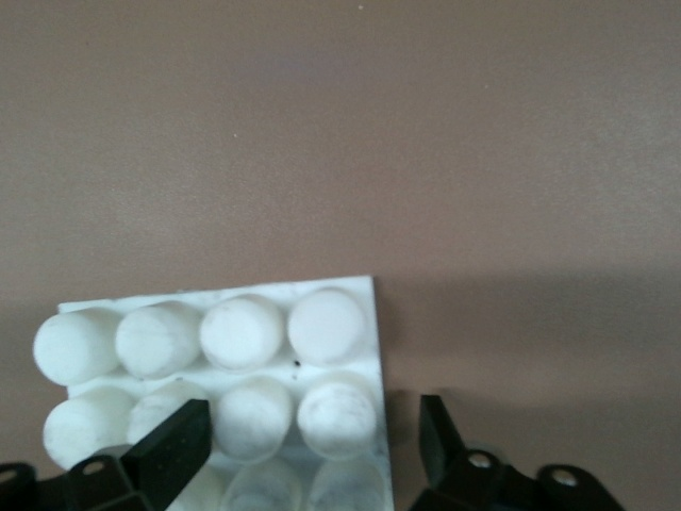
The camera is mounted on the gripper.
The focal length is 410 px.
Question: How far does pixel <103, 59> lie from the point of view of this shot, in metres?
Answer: 0.164 metres

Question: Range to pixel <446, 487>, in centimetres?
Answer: 9.6 centimetres

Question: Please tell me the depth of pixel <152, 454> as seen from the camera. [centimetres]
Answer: 11.4 centimetres

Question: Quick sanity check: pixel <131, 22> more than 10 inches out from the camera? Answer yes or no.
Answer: No

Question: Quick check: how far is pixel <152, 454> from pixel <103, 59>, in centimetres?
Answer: 15.0 centimetres

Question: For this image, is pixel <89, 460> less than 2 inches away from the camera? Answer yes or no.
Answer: No

